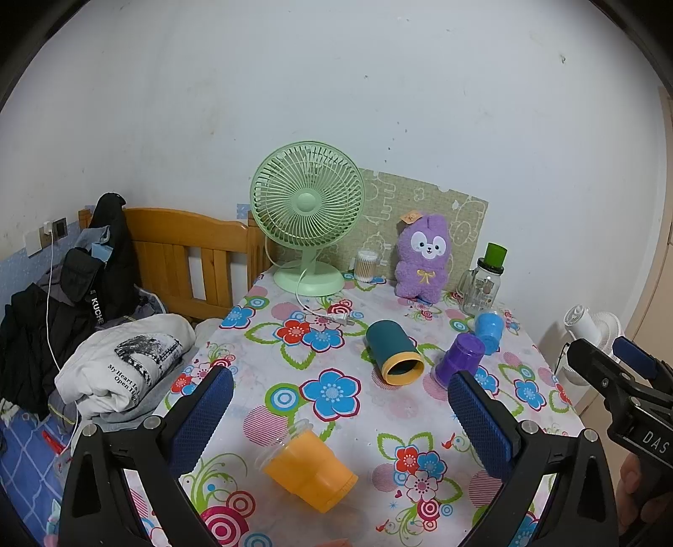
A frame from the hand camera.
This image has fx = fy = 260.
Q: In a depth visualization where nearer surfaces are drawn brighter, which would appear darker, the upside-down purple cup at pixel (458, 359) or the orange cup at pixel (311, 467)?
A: the upside-down purple cup
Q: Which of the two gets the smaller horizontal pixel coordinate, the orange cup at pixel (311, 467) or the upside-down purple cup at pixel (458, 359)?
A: the orange cup
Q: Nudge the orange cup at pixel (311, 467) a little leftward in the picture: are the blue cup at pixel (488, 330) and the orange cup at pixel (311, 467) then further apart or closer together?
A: further apart
